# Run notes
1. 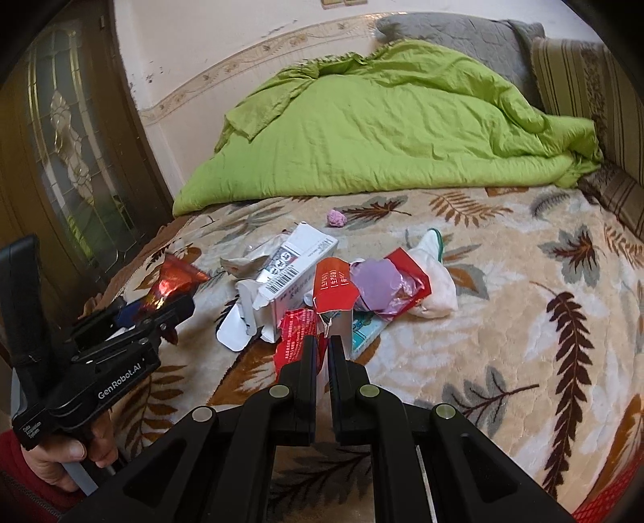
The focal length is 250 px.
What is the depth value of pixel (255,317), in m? around 0.211 m
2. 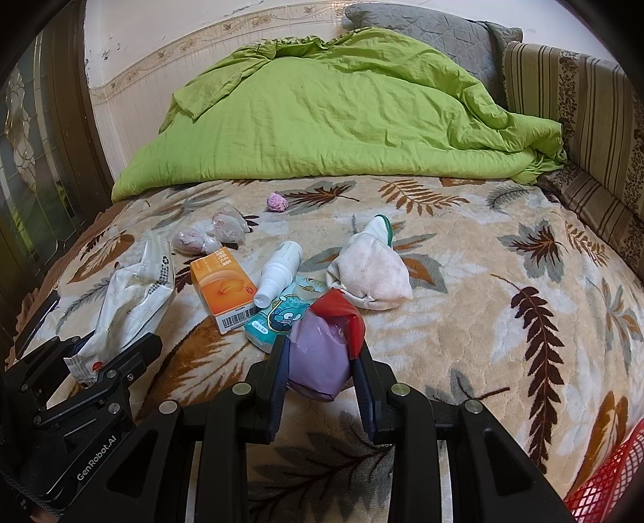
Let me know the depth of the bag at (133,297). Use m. around 0.128 m
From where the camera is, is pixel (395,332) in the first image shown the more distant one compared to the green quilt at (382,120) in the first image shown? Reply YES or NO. NO
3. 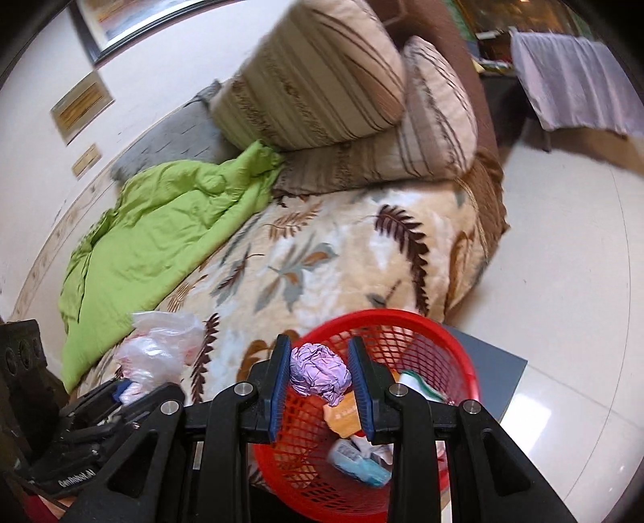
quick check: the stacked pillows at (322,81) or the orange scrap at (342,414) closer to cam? the orange scrap
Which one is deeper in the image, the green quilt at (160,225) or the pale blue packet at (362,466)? the green quilt
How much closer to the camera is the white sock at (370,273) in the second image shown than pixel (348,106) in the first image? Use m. 0.341 m
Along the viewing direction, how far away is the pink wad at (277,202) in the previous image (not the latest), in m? around 0.357 m
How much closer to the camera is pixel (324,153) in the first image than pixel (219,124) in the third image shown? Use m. 0.236 m
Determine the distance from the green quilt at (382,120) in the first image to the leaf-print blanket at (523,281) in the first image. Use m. around 0.491 m
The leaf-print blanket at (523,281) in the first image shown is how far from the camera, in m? around 0.210 m
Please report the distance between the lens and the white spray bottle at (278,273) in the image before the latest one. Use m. around 0.209 m
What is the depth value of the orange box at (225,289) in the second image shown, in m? around 0.213 m
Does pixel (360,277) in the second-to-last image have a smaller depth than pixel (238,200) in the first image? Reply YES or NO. YES
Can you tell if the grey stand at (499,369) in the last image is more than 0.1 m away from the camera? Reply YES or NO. YES
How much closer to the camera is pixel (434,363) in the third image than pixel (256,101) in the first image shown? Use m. 0.370 m
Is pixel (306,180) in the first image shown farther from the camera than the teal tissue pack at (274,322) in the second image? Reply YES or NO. YES
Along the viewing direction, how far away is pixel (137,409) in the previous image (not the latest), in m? around 0.140 m
